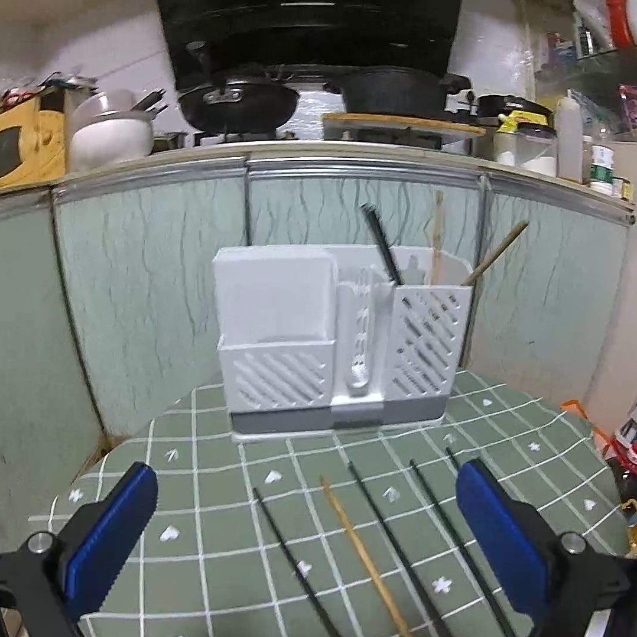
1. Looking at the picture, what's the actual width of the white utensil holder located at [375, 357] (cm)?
Around 24.1 cm.
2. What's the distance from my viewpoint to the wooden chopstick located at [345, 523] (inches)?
Around 10.9 in.
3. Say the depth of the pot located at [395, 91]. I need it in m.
Around 0.668 m.
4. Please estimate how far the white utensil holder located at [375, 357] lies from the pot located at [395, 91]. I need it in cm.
Around 74.2 cm.
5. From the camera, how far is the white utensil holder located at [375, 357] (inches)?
Around 13.7 in.
